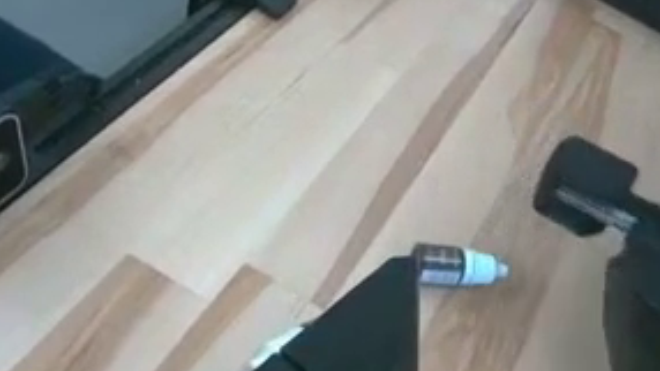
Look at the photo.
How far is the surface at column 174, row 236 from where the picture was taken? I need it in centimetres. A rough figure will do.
About 36 cm
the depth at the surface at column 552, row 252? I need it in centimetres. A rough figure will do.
About 40 cm
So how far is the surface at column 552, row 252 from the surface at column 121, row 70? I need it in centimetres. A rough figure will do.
About 25 cm
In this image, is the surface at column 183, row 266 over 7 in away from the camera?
Yes
